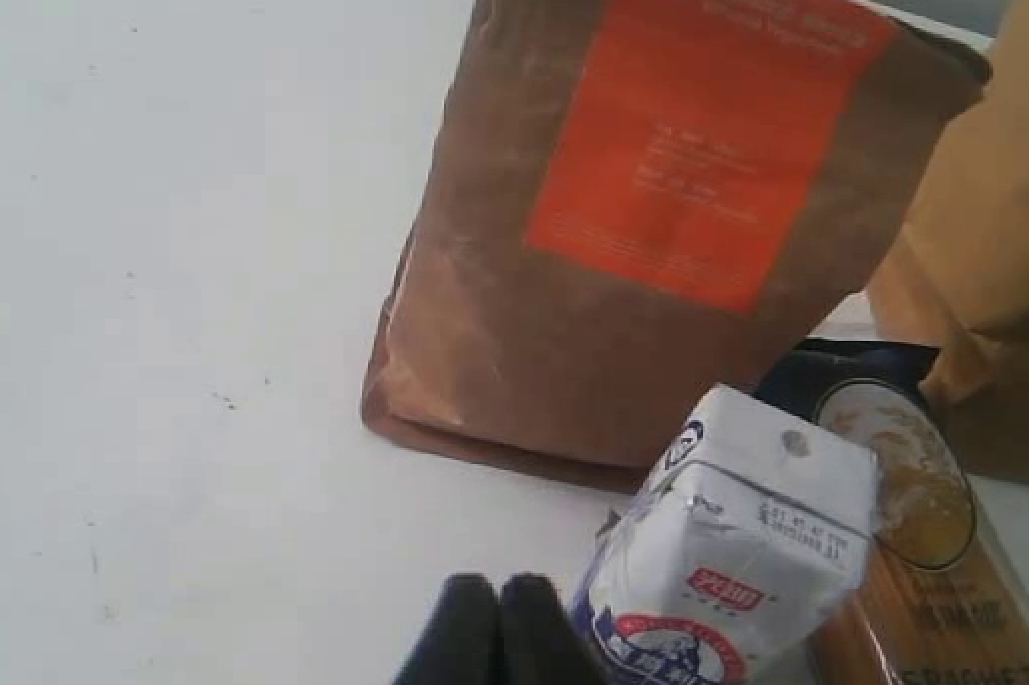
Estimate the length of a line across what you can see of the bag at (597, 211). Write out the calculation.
Actual size ≈ 12.0 cm
Opposite edges: (434, 163), (858, 288)
Size in pixels = √((858 − 434)² + (288 − 163)²) = 442 px
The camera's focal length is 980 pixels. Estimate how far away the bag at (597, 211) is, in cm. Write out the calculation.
Depth = focal length × actual size ÷ size in pixels = 980 × 12.0 ÷ 442 = 26.6 cm
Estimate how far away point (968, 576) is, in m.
0.318
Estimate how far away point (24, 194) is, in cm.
35.9
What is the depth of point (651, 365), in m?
0.287
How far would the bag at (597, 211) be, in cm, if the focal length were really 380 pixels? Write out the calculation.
Depth = focal length × actual size ÷ size in pixels = 380 × 12.0 ÷ 442 = 10.3 cm
